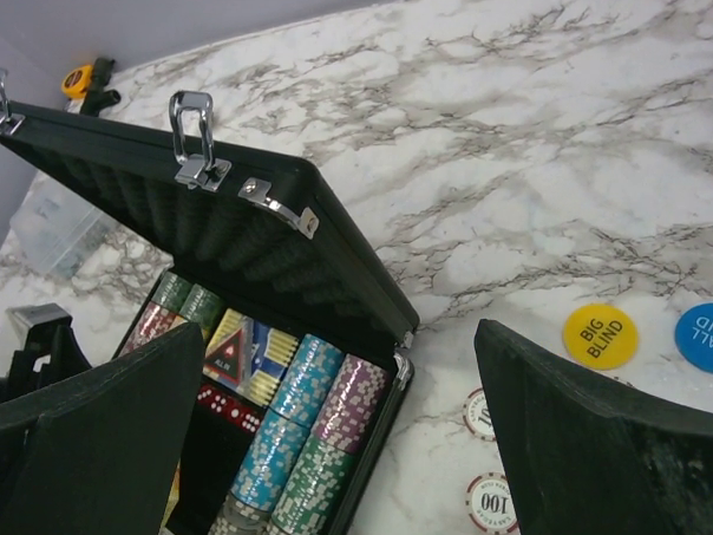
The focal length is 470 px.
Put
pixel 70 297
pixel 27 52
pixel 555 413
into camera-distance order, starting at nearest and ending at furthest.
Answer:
pixel 555 413
pixel 70 297
pixel 27 52

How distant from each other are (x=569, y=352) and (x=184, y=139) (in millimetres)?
303

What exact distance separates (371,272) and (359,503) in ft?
0.649

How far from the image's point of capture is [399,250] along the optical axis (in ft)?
1.449

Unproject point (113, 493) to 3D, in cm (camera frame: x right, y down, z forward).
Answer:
(-4.9, 4.6, 9.3)

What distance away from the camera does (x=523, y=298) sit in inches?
14.93

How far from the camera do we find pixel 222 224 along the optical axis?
304 millimetres

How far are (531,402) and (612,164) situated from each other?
1.210 feet

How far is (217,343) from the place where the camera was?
0.431 meters

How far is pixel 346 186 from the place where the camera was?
49.8 cm

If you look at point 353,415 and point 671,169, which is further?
point 671,169

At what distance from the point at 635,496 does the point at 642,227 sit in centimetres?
36.3

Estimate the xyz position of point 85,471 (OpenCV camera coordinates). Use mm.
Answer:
(-49, 37, 83)

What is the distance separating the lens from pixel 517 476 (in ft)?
0.359

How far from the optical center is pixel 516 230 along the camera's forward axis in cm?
40.6

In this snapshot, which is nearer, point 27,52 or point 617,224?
point 617,224

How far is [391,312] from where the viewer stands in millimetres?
307

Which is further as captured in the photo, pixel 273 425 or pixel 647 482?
pixel 273 425

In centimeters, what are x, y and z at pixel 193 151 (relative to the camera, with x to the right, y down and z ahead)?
(-7.7, -5.5, 21.8)

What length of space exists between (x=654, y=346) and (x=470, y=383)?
13.5 centimetres

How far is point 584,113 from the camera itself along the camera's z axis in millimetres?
427

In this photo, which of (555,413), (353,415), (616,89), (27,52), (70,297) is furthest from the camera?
(27,52)

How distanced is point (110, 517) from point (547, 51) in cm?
52.8
